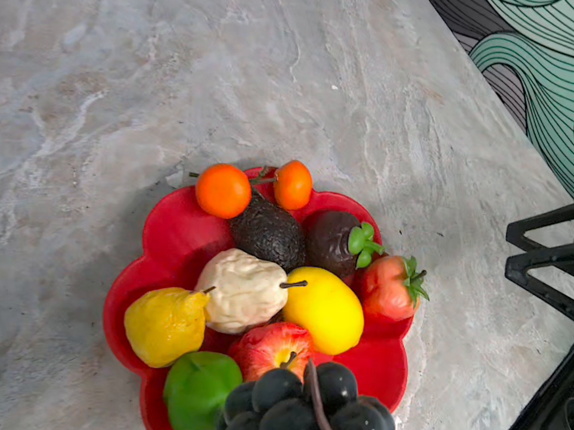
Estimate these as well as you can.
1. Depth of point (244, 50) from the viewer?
roughly 54.0 centimetres
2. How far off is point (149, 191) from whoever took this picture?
roughly 42.7 centimetres
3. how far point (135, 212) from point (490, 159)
roughly 48.2 centimetres
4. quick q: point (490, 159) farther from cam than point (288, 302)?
yes
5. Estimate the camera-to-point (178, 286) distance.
roughly 36.5 centimetres
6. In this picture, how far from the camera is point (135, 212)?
roughly 41.5 centimetres
